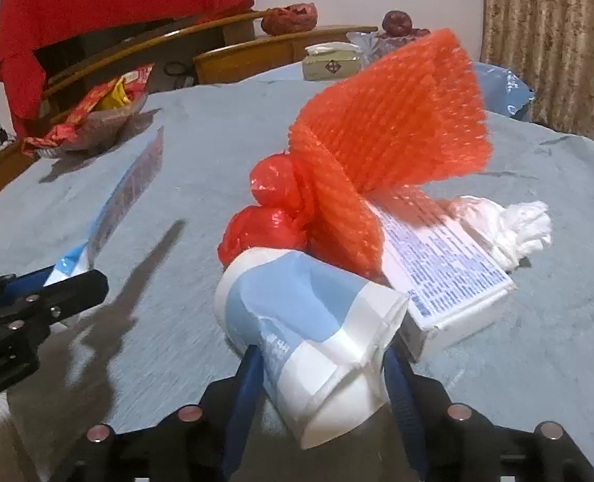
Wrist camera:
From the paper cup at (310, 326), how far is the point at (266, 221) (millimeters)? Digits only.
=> 78
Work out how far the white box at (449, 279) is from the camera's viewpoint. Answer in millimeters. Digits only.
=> 138
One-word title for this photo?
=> Clutter
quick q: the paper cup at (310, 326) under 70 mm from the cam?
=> No.
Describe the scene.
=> A black gripper is around a crumpled blue and white paper cup on a surface covered with a grey-blue cloth. Behind the cup are a red plastic bundle, a piece of orange bubble wrap, a white box with blue print and a crumpled white tissue. Farther back are a bowl of colourful packets, a small box, wooden chairs and a patterned curtain.
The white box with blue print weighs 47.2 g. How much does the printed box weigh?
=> 47.2 g
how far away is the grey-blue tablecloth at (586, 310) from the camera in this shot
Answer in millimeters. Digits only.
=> 134
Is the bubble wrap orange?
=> Yes, it's orange.
